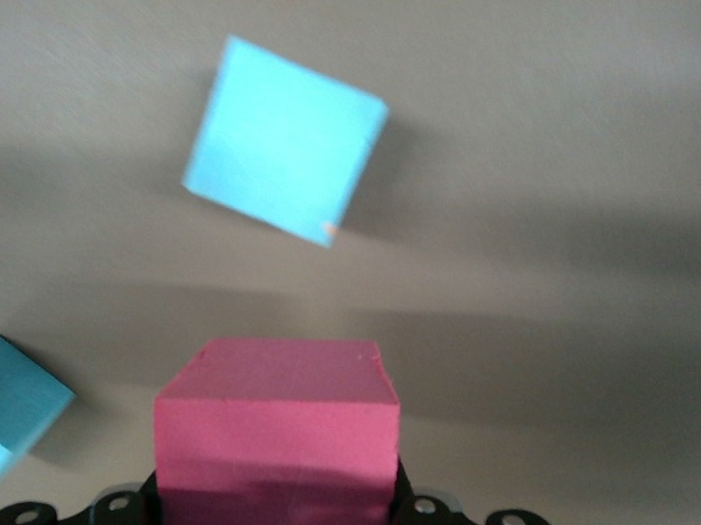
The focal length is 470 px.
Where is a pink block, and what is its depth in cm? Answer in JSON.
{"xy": [278, 430], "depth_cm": 11.5}
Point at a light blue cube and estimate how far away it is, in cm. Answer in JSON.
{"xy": [289, 134], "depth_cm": 17.8}
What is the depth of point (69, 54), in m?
0.226
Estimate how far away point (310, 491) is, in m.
0.117
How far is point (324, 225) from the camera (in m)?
0.188
